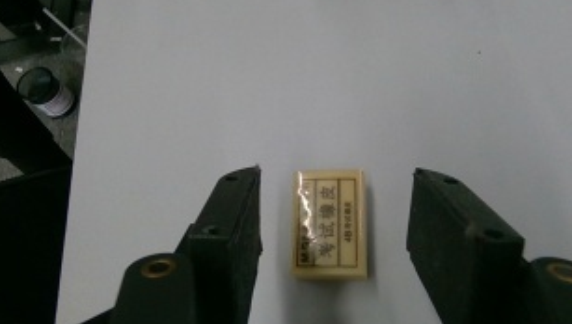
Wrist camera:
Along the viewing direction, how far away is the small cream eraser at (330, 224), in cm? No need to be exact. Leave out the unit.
12
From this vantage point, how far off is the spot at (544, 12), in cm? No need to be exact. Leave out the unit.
15
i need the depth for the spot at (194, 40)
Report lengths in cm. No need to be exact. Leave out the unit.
18
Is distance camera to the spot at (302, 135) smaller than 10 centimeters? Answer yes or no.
no
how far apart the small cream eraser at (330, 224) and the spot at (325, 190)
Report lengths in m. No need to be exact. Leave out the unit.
0.01
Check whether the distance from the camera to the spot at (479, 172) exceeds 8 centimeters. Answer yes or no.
yes
